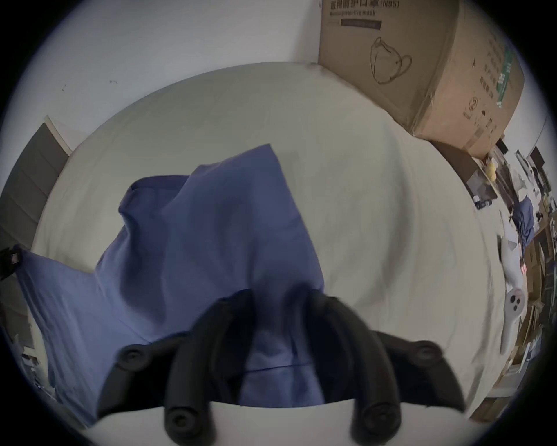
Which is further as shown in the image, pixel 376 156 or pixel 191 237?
pixel 376 156

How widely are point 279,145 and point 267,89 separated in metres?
0.21

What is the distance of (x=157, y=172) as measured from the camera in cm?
16.4

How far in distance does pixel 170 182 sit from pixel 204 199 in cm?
6.3

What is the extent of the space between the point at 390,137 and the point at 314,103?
5.50 inches

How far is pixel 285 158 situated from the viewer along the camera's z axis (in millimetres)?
165

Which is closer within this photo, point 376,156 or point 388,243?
point 388,243

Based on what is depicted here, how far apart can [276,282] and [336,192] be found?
0.312 feet

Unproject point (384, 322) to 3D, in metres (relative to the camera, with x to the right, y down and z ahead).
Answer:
(0.080, 0.074, 0.093)

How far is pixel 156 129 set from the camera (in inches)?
8.64

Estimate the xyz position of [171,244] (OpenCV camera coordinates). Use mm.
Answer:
(-92, 18, 123)

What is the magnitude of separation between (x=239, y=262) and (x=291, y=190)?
0.247 ft

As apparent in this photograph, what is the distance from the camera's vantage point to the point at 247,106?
228 mm

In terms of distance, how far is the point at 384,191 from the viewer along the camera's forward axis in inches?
5.73

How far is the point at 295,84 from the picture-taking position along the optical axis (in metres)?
0.29

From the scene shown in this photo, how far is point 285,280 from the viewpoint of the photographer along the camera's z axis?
0.357 feet

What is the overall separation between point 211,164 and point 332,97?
27.6cm

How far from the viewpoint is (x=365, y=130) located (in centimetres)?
20.0

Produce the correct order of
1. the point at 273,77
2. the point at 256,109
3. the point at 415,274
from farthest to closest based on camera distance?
1. the point at 273,77
2. the point at 256,109
3. the point at 415,274

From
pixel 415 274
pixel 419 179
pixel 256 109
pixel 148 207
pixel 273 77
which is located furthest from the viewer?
pixel 273 77

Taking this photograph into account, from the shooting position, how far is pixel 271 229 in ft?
0.42

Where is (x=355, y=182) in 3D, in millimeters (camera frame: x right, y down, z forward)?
(78, -40, 150)

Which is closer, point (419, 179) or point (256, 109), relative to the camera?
point (419, 179)
